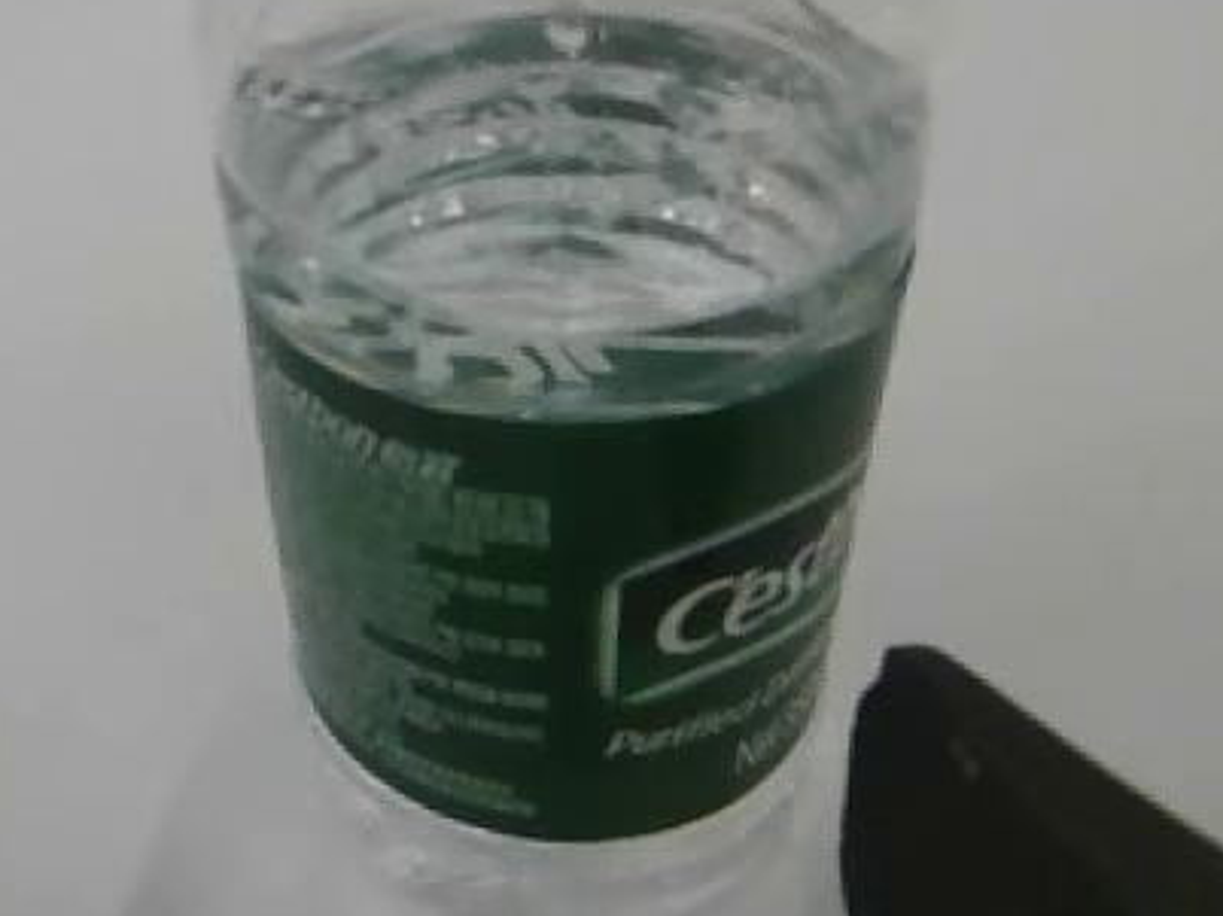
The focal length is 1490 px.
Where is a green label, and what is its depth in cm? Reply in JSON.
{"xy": [564, 625], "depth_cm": 13.2}
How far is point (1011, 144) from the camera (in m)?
0.288
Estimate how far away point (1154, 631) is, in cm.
19.8
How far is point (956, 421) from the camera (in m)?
0.231
